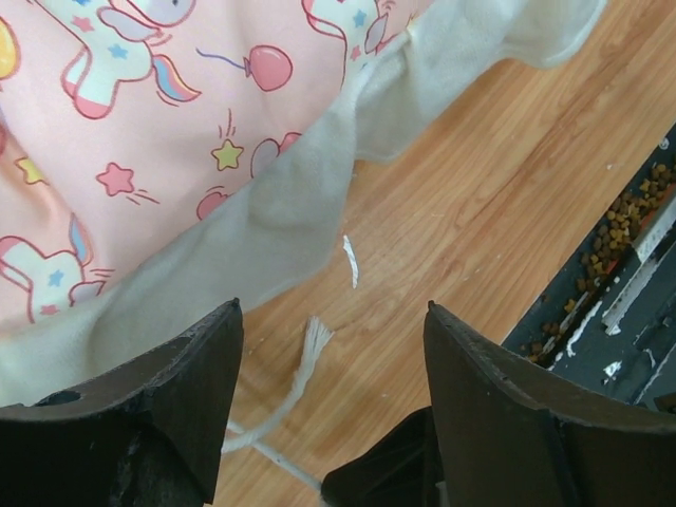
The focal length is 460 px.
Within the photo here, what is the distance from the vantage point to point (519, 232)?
1.015 ft

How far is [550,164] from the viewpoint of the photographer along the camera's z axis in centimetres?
31.9

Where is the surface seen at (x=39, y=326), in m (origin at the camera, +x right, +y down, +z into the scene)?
(-0.090, 0.022, 0.137)

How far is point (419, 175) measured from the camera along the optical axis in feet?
0.99

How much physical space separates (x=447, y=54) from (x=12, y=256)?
16.8cm

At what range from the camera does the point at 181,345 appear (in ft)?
0.34

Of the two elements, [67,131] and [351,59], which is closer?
[67,131]

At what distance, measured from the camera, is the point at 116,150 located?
121mm

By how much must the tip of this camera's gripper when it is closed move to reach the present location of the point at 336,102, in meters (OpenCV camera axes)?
(0.001, -0.071, 0.009)

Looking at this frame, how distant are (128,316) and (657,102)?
15.16 inches

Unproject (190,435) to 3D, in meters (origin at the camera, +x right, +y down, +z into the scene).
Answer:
(-0.030, 0.038, 0.093)

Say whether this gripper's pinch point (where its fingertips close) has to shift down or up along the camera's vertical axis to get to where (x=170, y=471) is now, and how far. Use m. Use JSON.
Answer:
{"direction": "down", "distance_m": 0.021}

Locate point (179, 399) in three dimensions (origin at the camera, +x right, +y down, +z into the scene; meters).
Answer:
(-0.030, 0.028, 0.086)

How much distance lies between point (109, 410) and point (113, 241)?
0.247ft

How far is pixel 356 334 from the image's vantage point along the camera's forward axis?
284 mm

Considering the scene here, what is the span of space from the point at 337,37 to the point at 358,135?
0.05 m

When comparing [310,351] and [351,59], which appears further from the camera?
[310,351]

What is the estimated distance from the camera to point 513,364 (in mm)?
94

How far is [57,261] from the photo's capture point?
5.19 inches

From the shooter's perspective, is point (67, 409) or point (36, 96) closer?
point (67, 409)

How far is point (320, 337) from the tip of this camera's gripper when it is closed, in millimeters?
135

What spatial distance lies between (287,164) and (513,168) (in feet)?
0.69

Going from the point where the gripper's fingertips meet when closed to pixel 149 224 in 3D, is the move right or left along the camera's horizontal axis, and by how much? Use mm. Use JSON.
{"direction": "left", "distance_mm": 53}

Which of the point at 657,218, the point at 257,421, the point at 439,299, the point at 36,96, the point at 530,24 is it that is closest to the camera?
the point at 36,96

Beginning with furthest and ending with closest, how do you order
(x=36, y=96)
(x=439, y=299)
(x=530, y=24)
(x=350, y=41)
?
(x=439, y=299), (x=530, y=24), (x=350, y=41), (x=36, y=96)

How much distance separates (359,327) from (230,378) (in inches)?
6.43

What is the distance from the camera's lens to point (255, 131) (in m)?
0.14
